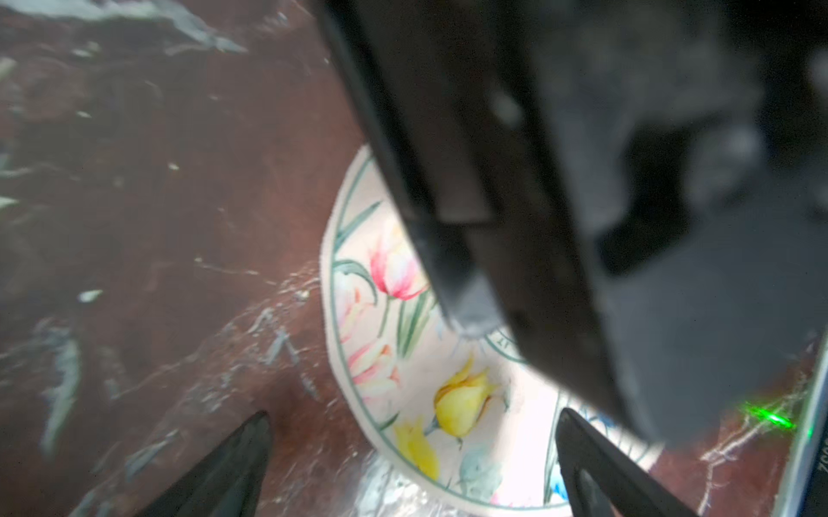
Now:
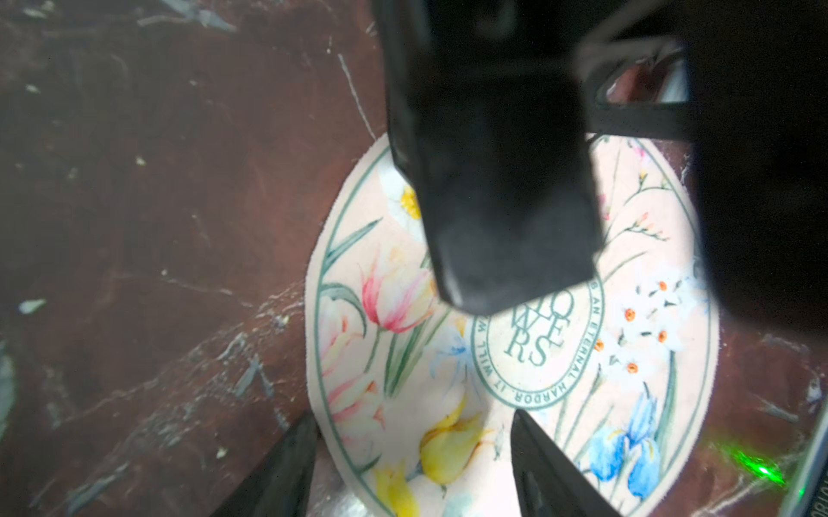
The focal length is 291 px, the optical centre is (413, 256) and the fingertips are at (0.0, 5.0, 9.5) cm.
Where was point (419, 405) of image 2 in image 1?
[430, 364]
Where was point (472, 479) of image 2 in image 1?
[485, 431]
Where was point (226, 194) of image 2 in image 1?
[247, 189]
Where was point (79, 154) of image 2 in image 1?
[123, 165]
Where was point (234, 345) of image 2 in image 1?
[262, 319]
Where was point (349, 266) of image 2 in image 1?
[357, 243]
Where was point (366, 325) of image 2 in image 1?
[376, 295]
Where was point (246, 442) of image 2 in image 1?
[278, 405]
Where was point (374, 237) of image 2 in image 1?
[377, 217]
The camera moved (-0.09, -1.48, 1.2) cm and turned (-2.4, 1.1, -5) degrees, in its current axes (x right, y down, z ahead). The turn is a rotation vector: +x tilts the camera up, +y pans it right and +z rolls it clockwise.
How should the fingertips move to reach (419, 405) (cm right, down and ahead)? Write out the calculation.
Same point in image 1: (430, 364)
Lens distortion: small
Without the rotation = (430, 364) rotated by (2.4, -1.1, 5) degrees = (415, 351)
Shift in y = 351 − 405 = -54 px
Pixels from centre = 351 − 256 = 95 px
Depth = (focal length × move down − pixels from centre × move ahead) / shift = (291 × (-1.48) − 95 × 1.2) / (-54) = (-430.68 − 114) / (-54) = -544.68 / (-54) = 10.1 cm
Right of the camera ≈ 0.2 cm
Down from the camera ≈ 4.8 cm
From the fingertips = (right, down, depth) − fingertips = (0.2, 4.8, 10.1) − (0.0, 5.0, 9.5) = (0.2, -0.2, 0.6) cm
Between the fingers? maybe
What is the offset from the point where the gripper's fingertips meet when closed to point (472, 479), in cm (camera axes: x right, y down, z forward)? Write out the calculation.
Same point in image 1: (485, 431)
Lens distortion: small
Without the rotation = (485, 431) rotated by (2.4, -1.1, 5) degrees = (463, 419)
Shift in y = 419 − 479 = -60 px
Pixels from centre = 419 − 256 = 163 px
Depth = (focal length × move down − pixels from centre × move ahead) / shift = (291 × (-1.48) − 163 × 1.2) / (-60) = (-430.68 − 195.6) / (-60) = -626.28 / (-60) = 10.4 cm
Right of the camera ≈ 2.1 cm
Down from the camera ≈ 7.5 cm
From the fingertips = (right, down, depth) − fingertips = (2.1, 7.5, 10.4) − (0.0, 5.0, 9.5) = (2.1, 2.5, 0.9) cm
Between the fingers? no
